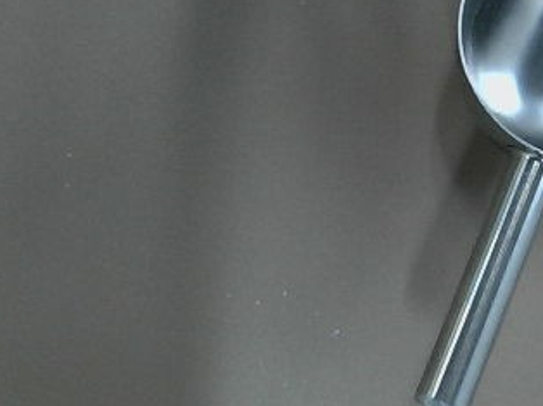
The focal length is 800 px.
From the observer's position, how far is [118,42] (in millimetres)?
320

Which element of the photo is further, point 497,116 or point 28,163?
point 28,163

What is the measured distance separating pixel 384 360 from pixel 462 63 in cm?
12.4

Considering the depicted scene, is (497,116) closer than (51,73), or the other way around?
(497,116)

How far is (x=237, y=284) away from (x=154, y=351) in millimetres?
42

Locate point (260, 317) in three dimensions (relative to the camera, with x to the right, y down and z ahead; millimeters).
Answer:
(-4, 45, 322)

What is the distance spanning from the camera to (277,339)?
322mm

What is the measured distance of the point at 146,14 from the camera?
0.32 metres

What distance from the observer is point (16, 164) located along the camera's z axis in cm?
32.4

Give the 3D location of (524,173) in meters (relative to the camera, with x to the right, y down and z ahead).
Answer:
(0.088, -0.010, 0.270)

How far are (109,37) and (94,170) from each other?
0.05 metres

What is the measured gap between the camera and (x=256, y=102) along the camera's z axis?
0.32 meters

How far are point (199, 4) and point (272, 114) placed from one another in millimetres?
53

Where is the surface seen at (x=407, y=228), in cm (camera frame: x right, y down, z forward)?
(5.4, 1.0, 31.8)

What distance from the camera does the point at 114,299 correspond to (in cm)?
32.4

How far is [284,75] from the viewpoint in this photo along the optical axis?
31.8 cm

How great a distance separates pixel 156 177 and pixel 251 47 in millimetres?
64

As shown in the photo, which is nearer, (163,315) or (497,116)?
(497,116)

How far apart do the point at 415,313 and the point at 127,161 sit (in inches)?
5.10

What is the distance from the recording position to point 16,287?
0.33m

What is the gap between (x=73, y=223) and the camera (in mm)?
324
